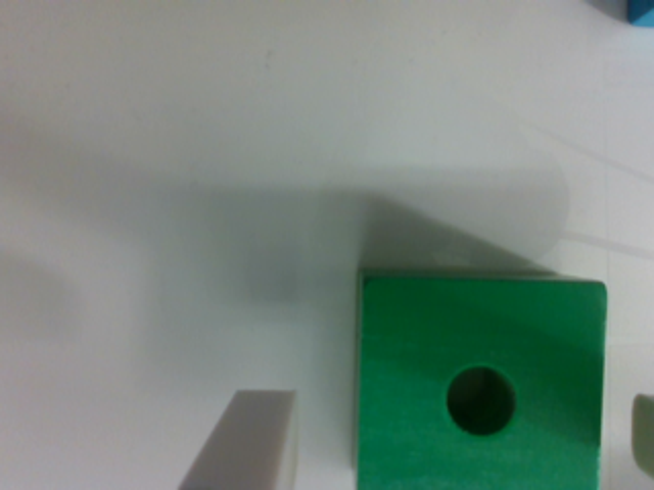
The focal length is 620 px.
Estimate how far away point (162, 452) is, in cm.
18.4
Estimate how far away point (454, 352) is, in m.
0.15
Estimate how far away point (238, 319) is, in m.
0.18
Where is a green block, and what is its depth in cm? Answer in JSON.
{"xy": [462, 395], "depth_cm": 17.7}
